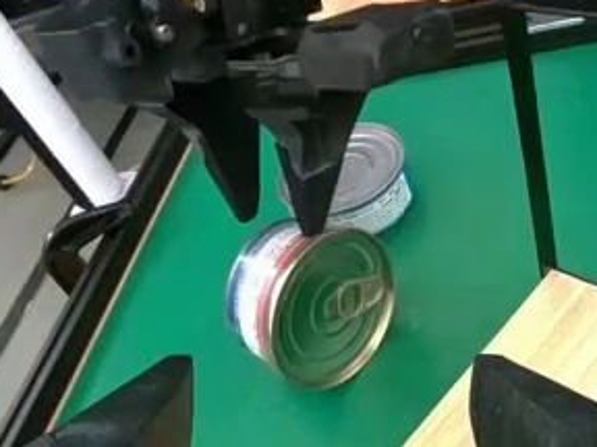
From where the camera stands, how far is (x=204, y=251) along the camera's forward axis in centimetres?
47.3

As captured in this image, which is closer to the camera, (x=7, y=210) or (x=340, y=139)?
(x=340, y=139)

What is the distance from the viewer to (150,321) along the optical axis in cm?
44.2

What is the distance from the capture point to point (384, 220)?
41.4 cm

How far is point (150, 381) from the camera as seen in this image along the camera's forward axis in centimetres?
9.0

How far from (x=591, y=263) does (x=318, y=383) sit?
6.02 inches

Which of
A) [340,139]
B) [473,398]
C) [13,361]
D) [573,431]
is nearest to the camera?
[573,431]

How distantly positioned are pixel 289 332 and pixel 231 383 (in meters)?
0.08

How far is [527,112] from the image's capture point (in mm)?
253

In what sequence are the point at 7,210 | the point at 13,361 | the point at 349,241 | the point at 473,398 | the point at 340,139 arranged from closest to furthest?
the point at 473,398, the point at 340,139, the point at 349,241, the point at 13,361, the point at 7,210

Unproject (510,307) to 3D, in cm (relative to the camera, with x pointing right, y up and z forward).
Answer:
(10.8, -4.3, 34.5)

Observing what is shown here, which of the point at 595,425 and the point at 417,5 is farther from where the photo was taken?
the point at 417,5

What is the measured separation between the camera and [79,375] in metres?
0.43

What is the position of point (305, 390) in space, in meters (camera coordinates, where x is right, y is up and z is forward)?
(0.003, -0.084, 0.334)

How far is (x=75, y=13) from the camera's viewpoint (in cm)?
23.1

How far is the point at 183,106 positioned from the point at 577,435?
0.26m

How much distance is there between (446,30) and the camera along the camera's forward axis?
0.23 meters

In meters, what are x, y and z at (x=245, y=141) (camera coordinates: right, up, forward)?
(-0.026, 0.039, 0.326)

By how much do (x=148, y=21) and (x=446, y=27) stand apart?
9.9 cm

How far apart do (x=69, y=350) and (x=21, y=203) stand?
189.6 cm

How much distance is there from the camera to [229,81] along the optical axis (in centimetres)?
31.7

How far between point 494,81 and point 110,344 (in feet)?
1.07

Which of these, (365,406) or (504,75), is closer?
(365,406)
